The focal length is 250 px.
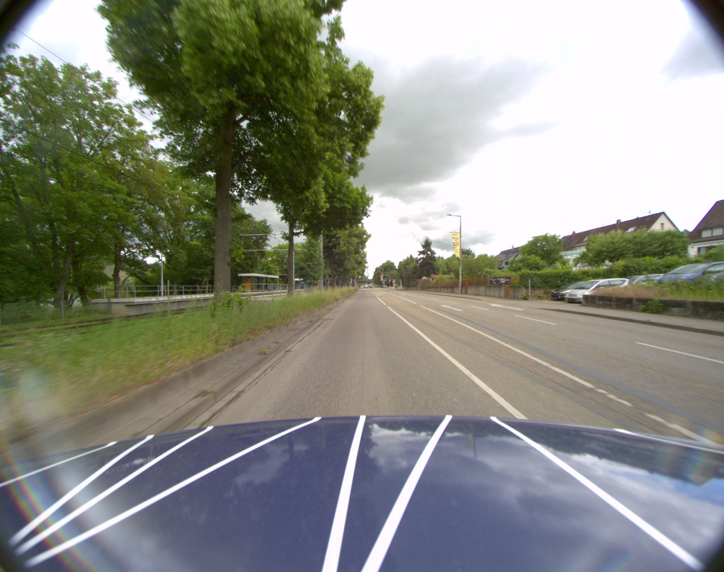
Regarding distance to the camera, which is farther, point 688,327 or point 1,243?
point 1,243

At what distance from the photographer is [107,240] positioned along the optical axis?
16550 mm

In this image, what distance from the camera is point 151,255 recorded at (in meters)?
21.8

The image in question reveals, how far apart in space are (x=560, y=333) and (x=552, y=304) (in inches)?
448

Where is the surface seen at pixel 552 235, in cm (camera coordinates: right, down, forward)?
(3978, -1129, 5351)

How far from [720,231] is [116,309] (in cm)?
6480

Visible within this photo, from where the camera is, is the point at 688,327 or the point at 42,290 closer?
the point at 688,327

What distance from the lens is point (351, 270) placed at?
166ft

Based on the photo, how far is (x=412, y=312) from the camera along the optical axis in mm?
15197

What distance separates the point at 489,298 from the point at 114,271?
32.5m

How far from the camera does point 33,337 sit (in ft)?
29.4

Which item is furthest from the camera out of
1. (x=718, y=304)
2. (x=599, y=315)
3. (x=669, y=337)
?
(x=599, y=315)

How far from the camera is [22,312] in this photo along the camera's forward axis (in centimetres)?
1223

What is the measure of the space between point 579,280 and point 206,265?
3819 cm

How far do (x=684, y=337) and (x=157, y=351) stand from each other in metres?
13.3

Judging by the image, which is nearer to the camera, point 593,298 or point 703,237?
point 593,298

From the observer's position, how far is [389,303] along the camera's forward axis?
23143 mm

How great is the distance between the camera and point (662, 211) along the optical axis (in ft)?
141

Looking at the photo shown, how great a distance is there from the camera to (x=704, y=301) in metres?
9.63

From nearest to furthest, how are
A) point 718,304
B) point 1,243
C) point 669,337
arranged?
point 669,337
point 718,304
point 1,243

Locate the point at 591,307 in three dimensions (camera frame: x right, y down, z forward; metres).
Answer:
(12.93, 1.08, 14.44)

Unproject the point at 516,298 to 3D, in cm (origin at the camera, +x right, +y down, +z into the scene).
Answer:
(1392, 93, 2318)

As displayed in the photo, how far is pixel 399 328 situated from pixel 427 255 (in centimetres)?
5821
